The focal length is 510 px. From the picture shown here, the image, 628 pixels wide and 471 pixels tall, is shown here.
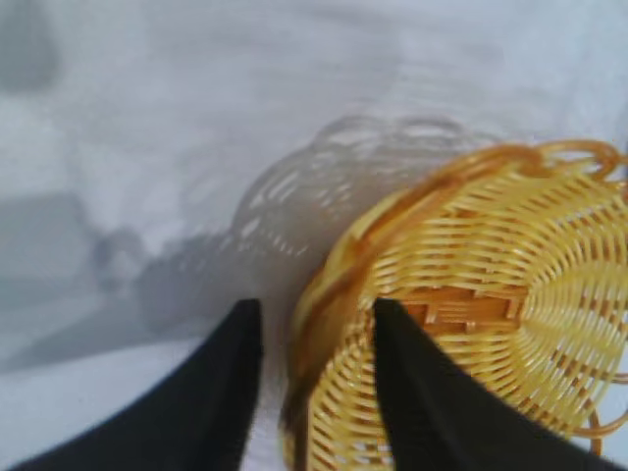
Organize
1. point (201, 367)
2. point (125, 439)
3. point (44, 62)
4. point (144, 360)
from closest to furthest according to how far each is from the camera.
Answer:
1. point (125, 439)
2. point (201, 367)
3. point (44, 62)
4. point (144, 360)

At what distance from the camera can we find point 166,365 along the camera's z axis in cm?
13.8

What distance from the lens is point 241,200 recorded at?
5.48 inches

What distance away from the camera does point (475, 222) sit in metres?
0.154

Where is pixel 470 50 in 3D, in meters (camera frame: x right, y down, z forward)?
(0.050, -0.058, 0.170)

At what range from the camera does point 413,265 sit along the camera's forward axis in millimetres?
149

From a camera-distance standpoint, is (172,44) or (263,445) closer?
(172,44)

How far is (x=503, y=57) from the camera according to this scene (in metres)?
0.177

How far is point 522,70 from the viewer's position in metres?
0.181

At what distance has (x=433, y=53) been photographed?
0.536 feet

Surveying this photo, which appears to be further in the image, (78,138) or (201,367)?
(78,138)

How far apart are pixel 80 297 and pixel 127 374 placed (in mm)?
25

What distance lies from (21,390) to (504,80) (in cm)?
17.2

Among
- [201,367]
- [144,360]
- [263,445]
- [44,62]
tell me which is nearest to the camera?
[201,367]

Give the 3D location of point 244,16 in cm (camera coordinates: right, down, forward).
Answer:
(-2.0, -5.4, 13.4)

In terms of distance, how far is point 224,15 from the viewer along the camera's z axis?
0.428 feet

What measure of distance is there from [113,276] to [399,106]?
0.096 m

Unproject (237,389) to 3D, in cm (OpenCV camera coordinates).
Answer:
(-1.6, 3.2, 9.6)

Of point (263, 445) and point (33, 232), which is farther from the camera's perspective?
point (263, 445)

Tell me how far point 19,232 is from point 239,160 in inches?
2.15

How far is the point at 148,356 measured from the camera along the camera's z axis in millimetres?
135
